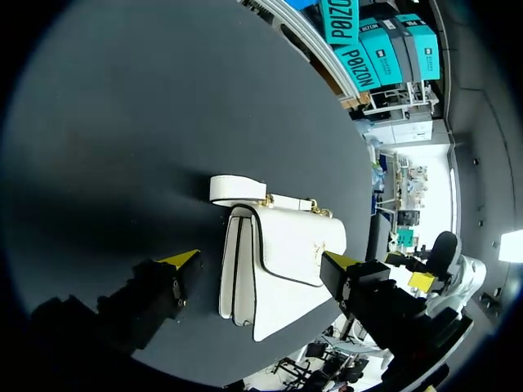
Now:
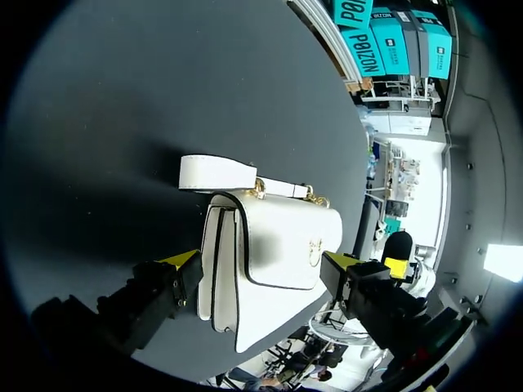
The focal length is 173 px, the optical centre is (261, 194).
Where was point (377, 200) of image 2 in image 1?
[389, 212]
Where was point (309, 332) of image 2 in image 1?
[327, 350]
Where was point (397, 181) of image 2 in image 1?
[406, 191]
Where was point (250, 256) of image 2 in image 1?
[264, 253]
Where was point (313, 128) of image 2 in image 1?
[314, 149]
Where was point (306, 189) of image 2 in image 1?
[310, 202]
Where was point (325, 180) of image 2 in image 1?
[330, 194]
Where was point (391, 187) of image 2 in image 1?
[400, 197]
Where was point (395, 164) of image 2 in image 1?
[403, 174]
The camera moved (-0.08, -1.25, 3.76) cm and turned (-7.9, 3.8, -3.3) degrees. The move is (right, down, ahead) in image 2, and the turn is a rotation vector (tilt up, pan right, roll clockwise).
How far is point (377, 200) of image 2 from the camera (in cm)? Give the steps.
In image 1: (389, 212)
Lens distortion: too large to triangulate
Depth ≈ 381.3 cm
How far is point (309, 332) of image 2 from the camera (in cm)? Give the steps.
In image 1: (327, 350)
Lens distortion: too large to triangulate
Depth ≈ 151.6 cm
